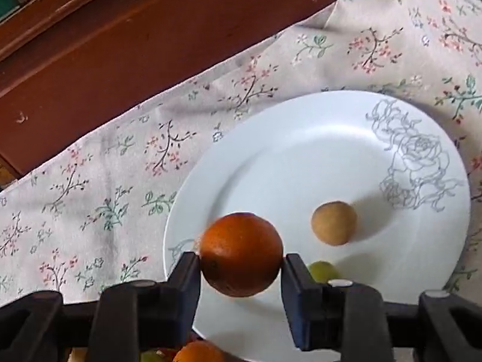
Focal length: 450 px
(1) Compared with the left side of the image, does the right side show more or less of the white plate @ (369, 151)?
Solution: more
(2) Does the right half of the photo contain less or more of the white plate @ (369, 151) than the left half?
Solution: more
